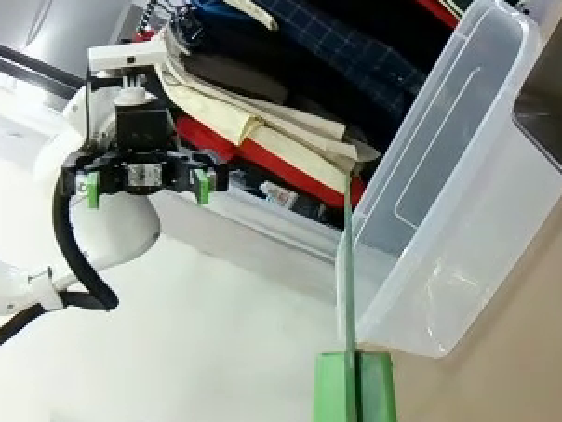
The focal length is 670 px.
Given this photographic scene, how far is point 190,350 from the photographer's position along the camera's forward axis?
196.4 cm

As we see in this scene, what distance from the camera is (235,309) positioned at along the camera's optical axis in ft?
6.275

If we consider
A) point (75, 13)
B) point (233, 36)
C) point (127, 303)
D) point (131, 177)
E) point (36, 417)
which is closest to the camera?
point (131, 177)

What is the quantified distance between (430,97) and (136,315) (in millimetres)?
1469

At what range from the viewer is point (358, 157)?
187.8 cm

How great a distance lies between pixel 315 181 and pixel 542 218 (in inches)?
57.07

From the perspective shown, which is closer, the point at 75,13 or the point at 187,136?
the point at 187,136

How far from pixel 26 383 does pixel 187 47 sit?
1207mm

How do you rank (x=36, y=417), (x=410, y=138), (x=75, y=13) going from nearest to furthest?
(x=410, y=138) → (x=36, y=417) → (x=75, y=13)

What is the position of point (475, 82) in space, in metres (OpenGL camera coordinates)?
(0.187, 0.125, -0.624)

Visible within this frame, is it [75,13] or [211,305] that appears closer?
[211,305]

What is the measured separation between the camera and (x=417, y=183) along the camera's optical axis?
26.90 inches

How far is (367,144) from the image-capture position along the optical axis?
1893 mm

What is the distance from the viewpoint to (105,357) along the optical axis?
6.553 feet

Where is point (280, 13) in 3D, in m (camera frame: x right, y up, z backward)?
(-0.008, 0.497, -1.646)

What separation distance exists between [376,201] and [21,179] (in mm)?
1374

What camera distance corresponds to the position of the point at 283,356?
6.411 feet

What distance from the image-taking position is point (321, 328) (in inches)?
75.72

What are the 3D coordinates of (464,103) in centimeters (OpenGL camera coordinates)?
(17.9, 10.7, -63.7)

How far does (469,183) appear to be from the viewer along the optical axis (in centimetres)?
49.2

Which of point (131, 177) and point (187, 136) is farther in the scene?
point (187, 136)

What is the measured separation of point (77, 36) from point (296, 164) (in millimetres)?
3772

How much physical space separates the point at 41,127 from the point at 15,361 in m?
0.757
